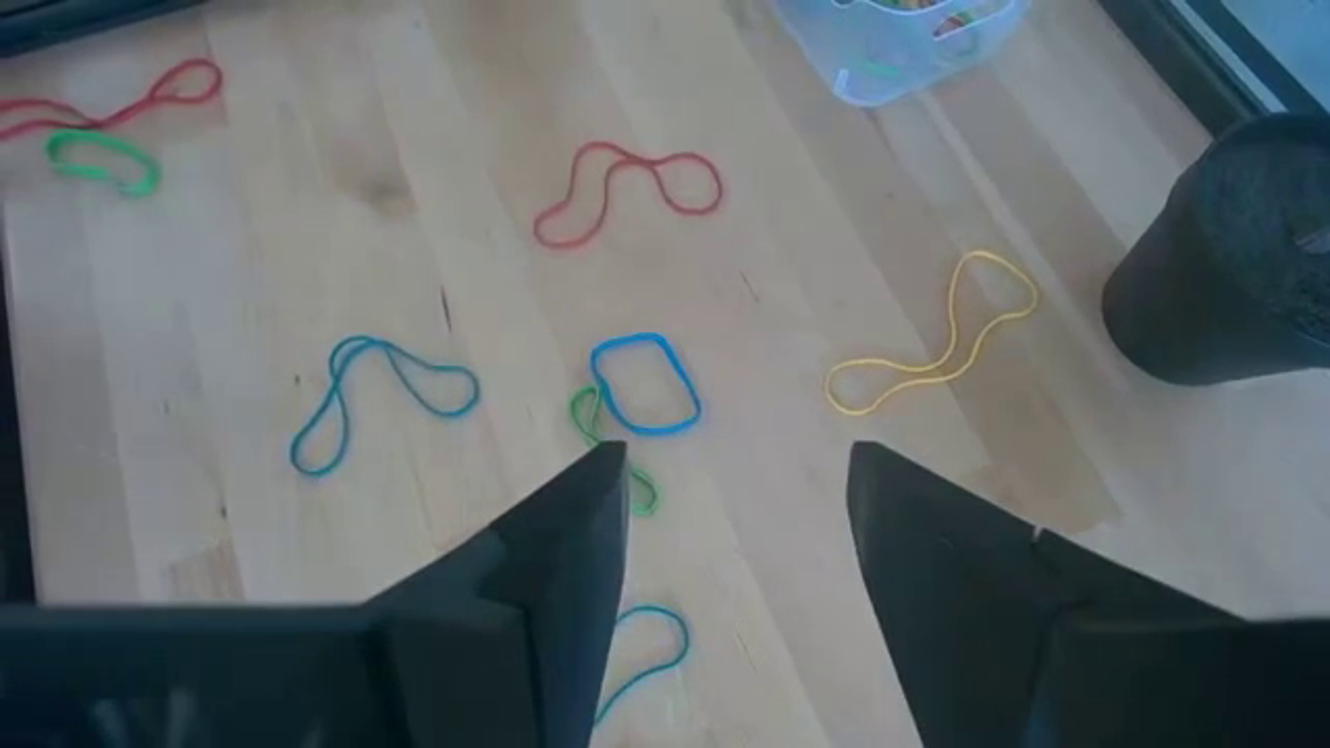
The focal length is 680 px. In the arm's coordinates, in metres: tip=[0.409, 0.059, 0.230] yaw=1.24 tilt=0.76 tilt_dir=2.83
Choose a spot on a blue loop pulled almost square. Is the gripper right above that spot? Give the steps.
Blue loop pulled almost square: at (634, 339)
Where the gripper would land: (693, 598)
Error right in the picture ≈ -0.031 m
Error up in the picture ≈ 0.136 m
Picture right, in the arm's axes = (cos(yaw), sin(yaw)) = (cos(1.24), sin(1.24)) = (0.325, 0.946)
Picture up, in the arm's axes = (-sin(yaw), cos(yaw)) = (-0.946, 0.325)
Move = error right * picture right + error up * picture up = -0.031 * (0.325, 0.946) + 0.136 * (-0.946, 0.325) = (-0.139, 0.015) m
Target = tip + move = (0.409, 0.059) + (-0.139, 0.015) = (0.270, 0.074) m
Distance to move = sqrt((-0.139)^2 + 0.015^2) = 0.140 m
Lined up (within 0.02 m)? 0.140 >= 0.02, so no
